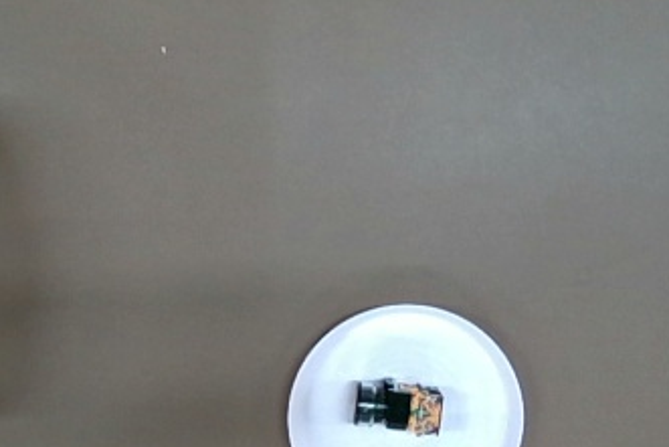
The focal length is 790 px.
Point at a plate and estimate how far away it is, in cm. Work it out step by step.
Pixel: (423, 344)
Opposite edges: (288, 417), (522, 417)
Apparent size = 522 - 288 = 234 px
Physical size ≈ 18.5 cm
Depth = focal length * physical size / apparent size = 790 * 18.5 / 234 = 62.5 cm
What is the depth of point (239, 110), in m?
0.597
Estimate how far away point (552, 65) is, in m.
0.584
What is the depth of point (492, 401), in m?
0.621
